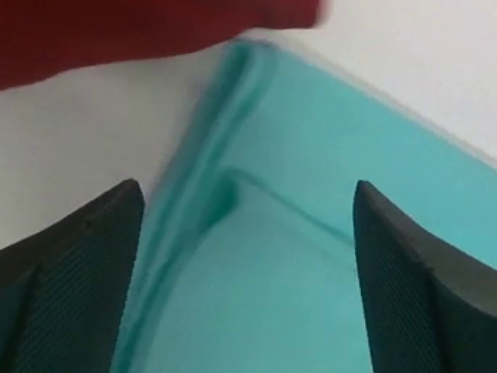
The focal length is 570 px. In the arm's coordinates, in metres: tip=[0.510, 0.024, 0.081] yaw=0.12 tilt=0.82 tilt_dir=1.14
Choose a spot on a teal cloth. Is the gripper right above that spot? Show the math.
Teal cloth: at (242, 372)
Spot straight below the gripper: (159, 138)
Error right in the picture ~ 0.034 m
Error up in the picture ~ -0.108 m
Picture right, in the arm's axes = (cos(yaw), sin(yaw)) = (cos(0.12), sin(0.12)) = (0.993, 0.120)
Picture up, in the arm's axes = (-sin(yaw), cos(yaw)) = (-0.120, 0.993)
Move = error right * picture right + error up * picture up = 0.034 * (0.993, 0.120) + (-0.108) * (-0.120, 0.993) = (0.047, -0.103) m
New position = tip + move = (0.510, 0.024) + (0.047, -0.103) = (0.557, -0.079) m
Distance to move = sqrt(0.047**2 + (-0.103)**2) = 0.113 m
Lined up (within 0.02 m)? 0.113 >= 0.02, so no
